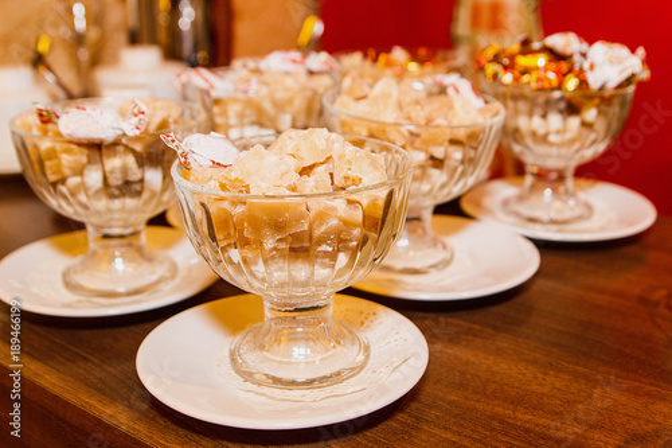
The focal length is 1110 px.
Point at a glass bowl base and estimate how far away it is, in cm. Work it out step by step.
Location: (299, 355)
Endpoints: (230, 357), (368, 353)
Size in the image = √((368 − 230)² + (357 − 353)²) = 138 px
Actual size ≈ 6.8 cm
Depth = focal length × actual size ÷ size in the image = 1110 × 6.8 ÷ 138 = 54.7 cm
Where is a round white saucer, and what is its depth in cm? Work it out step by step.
Location: (249, 408)
Endpoints: (136, 367), (426, 365)
Size in the image = √((426 − 136)² + (367 − 365)²) = 290 px
Actual size ≈ 13.9 cm
Depth = focal length × actual size ÷ size in the image = 1110 × 13.9 ÷ 290 = 53.2 cm
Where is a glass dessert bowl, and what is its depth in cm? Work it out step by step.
Location: (296, 242)
Endpoints: (288, 385), (304, 132)
Size in the image = √((304 − 288)² + (385 − 132)²) = 254 px
Actual size ≈ 11.7 cm
Depth = focal length × actual size ÷ size in the image = 1110 × 11.7 ÷ 254 = 51.1 cm
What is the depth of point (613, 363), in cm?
56.4
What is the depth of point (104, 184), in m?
0.621
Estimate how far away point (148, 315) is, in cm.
61.8
